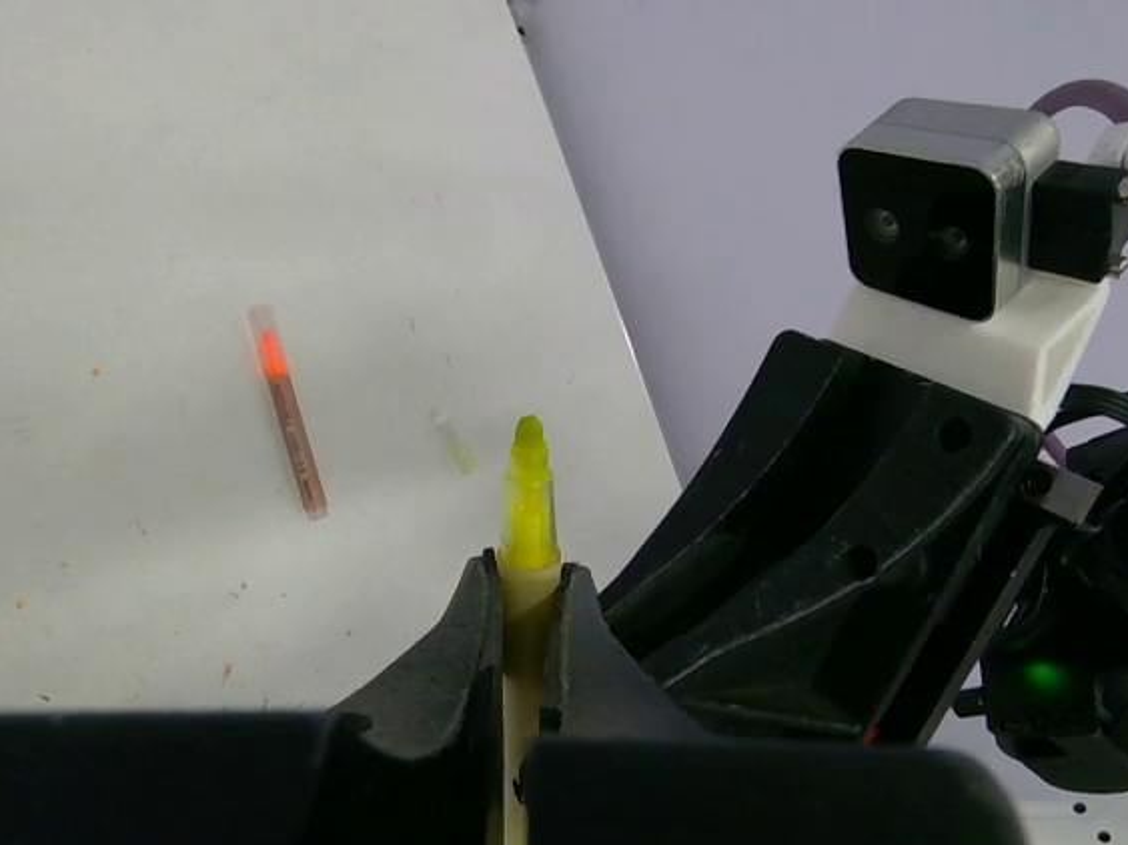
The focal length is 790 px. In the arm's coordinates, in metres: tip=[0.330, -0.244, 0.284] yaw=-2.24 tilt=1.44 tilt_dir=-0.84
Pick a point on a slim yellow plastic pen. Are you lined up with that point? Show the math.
Slim yellow plastic pen: pixel (527, 491)
Going straight down, the gripper lands at: (2, 725)
Gap right in the picture ≈ -0.024 m (measured parallel to the ground, though from here the point appears right of the landing spot)
Gap up in the picture ≈ 0.004 m
Picture right, in the arm's axes = (cos(yaw), sin(yaw)) = (cos(-2.24), sin(-2.24)) = (-0.620, -0.784)
Picture up, in the arm's axes = (-sin(yaw), cos(yaw)) = (0.784, -0.620)
Move = gap right × picture right + gap up × picture up = -0.024 × (-0.620, -0.784) + 0.004 × (0.784, -0.620) = (0.018, 0.016) m
Target = tip + move = (0.330, -0.244) + (0.018, 0.016) = (0.348, -0.228) m
Distance to move = √(0.018² + 0.016²) = 0.024 m
Lined up (within 0.02 m)? 0.024 ≥ 0.02, so no
